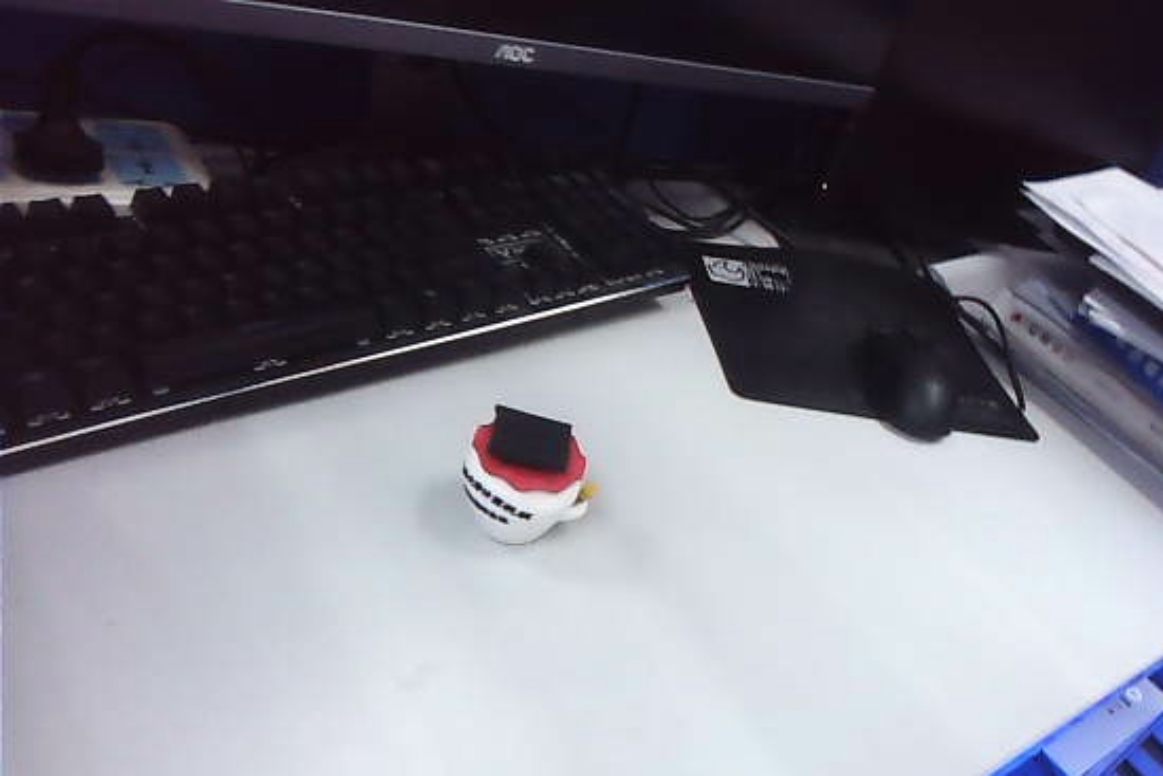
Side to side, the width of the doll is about 55 mm.
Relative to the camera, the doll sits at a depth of 413 mm.
